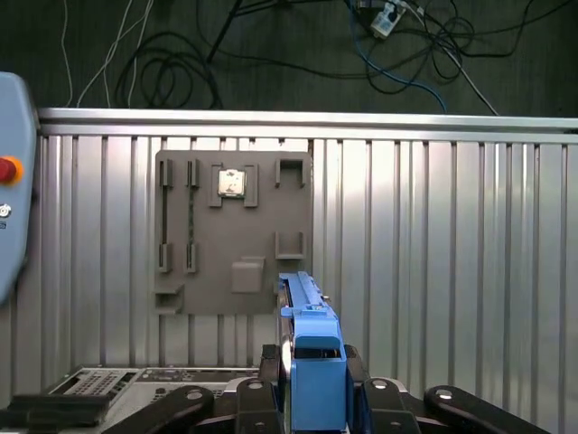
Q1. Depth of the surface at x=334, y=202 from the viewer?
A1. 490 mm

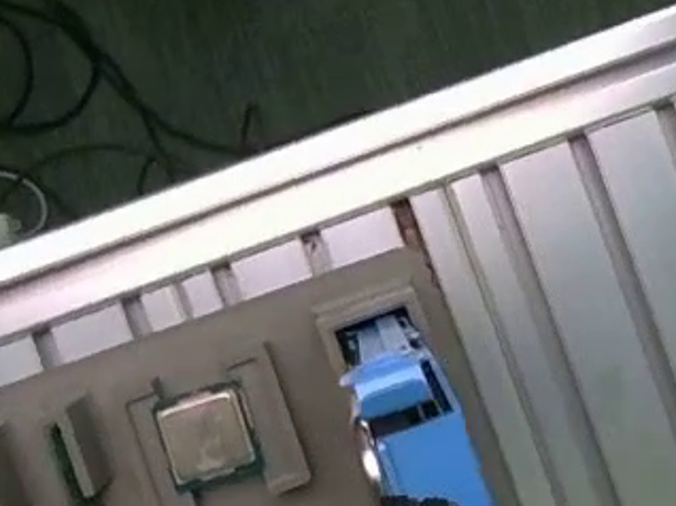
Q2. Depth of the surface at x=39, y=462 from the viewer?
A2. 347 mm

